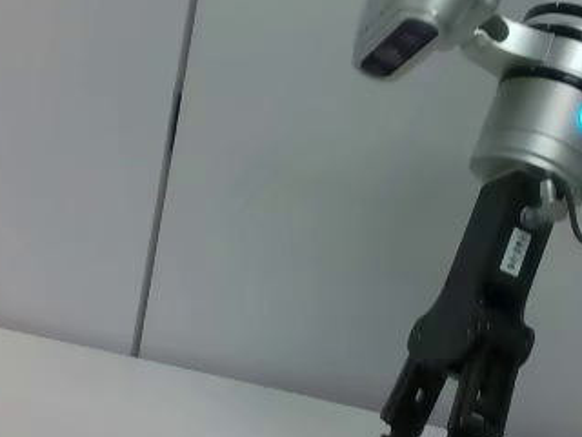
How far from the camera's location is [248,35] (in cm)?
80.7

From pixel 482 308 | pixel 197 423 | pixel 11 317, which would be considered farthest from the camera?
pixel 11 317

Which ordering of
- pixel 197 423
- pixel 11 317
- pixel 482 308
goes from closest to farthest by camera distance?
pixel 482 308, pixel 197 423, pixel 11 317

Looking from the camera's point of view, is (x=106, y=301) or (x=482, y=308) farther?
(x=106, y=301)

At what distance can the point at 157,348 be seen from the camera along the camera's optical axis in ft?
2.819

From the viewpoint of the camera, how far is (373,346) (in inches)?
32.81

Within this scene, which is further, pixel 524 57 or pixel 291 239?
pixel 291 239

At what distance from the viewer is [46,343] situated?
0.849 meters

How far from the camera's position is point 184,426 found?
734mm

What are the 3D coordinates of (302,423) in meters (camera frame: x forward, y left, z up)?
(0.778, -0.008, -0.143)

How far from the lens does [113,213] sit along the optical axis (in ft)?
2.778

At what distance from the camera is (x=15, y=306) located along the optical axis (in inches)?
34.29

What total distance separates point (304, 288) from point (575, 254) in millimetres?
200

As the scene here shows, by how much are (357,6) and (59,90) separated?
233 millimetres

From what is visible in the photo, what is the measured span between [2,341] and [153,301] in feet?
0.375

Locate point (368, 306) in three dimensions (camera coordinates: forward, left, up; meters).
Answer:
(0.829, -0.058, -0.066)

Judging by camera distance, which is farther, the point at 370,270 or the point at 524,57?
the point at 370,270

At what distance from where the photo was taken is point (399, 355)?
831mm

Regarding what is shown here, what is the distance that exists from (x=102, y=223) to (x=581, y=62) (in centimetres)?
43.2

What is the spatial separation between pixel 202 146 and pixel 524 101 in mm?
344

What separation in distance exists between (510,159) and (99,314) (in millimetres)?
437

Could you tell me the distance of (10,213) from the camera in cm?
85.9

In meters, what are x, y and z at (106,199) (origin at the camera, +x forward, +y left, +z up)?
(0.846, 0.140, 0.015)
